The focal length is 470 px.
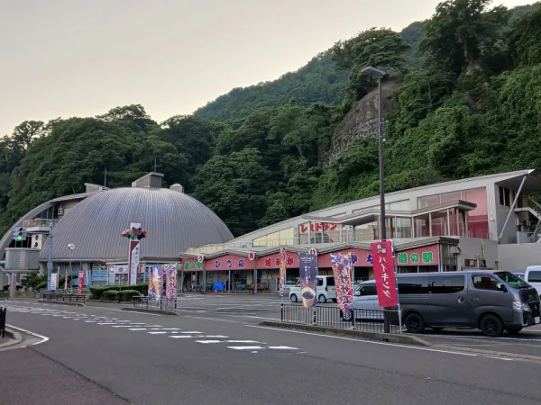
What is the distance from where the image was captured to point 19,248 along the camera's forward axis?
191 ft

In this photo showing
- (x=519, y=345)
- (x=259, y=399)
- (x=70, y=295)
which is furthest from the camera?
(x=70, y=295)

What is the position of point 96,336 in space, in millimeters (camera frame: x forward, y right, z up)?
(14500, -5308, -4096)

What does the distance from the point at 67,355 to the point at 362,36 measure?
66427mm

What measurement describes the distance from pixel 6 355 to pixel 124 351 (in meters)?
2.77

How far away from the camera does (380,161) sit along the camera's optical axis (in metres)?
15.4

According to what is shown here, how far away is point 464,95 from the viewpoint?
51133mm

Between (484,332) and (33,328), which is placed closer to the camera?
(484,332)

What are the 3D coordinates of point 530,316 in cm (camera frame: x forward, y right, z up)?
(1329, 737, -323)

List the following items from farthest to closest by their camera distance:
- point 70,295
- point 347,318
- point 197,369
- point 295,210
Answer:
point 295,210 > point 70,295 > point 347,318 > point 197,369

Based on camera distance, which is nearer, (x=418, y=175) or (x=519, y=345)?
(x=519, y=345)

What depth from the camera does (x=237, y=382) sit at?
7511 millimetres

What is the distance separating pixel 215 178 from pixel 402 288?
63.2 meters

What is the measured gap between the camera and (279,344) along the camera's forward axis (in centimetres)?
1229

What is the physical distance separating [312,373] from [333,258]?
30.6 feet

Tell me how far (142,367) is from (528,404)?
21.2ft

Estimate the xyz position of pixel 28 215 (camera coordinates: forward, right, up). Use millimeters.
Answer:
(71742, -36571, -1974)

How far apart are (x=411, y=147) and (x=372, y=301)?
37.4 m

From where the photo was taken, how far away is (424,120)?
172ft

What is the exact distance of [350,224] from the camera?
41297 millimetres

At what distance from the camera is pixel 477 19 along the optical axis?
171 feet

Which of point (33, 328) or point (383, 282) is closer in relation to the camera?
point (383, 282)

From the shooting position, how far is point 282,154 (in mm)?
77169
